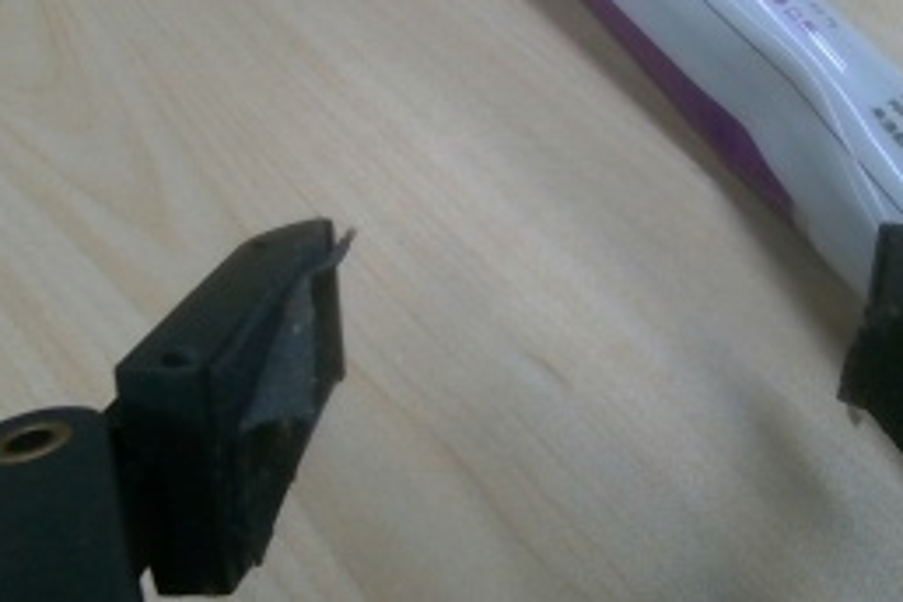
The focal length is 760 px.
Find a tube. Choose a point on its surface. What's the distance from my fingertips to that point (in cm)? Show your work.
Where the fingertips would meet: pixel (590, 257), depth ≈ 11.2 cm
Tube: pixel (827, 134), depth ≈ 12.3 cm
Forward = object depth − fingertip depth = 12.3 − 11.2 = 1.1 cm
Right of the fingertips ≈ 3.9 cm
Down from the fingertips ≈ -1.9 cm
Straight-line distance = √(forward² + right² + down²) = √(1.1² + 3.9² + (-1.9)²) = 4.5 cm
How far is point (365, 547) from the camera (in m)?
0.117
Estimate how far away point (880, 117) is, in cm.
12.0
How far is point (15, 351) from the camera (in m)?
0.133
